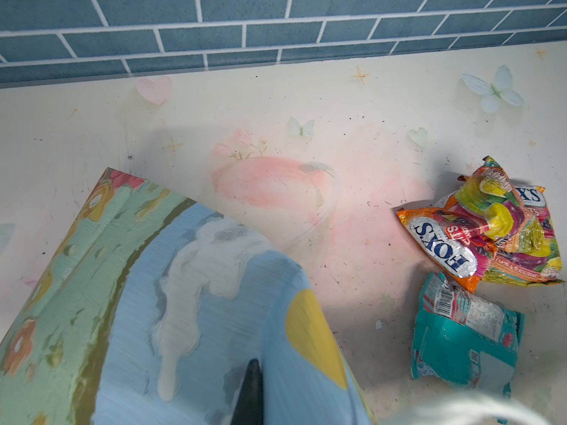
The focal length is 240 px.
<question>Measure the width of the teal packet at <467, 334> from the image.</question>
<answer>14.1 centimetres</answer>
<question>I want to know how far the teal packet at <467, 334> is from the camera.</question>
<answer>29.4 centimetres</answer>
